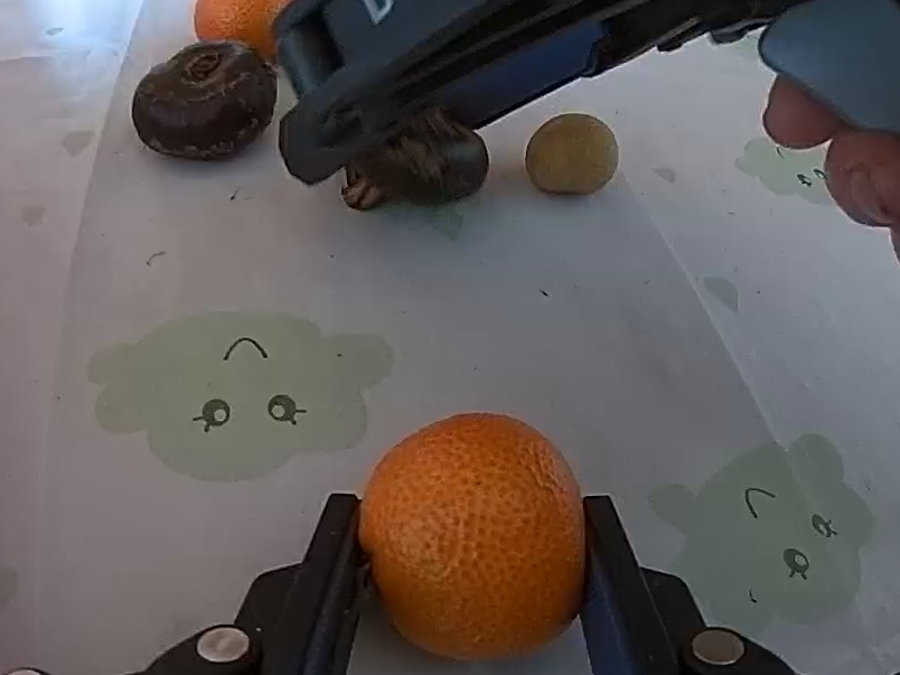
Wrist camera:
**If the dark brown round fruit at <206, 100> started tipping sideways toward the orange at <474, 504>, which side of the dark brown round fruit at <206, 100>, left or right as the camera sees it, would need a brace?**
right

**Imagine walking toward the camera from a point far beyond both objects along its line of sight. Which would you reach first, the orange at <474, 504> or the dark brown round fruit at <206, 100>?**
the dark brown round fruit

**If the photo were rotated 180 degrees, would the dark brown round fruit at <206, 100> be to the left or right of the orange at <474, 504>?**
right

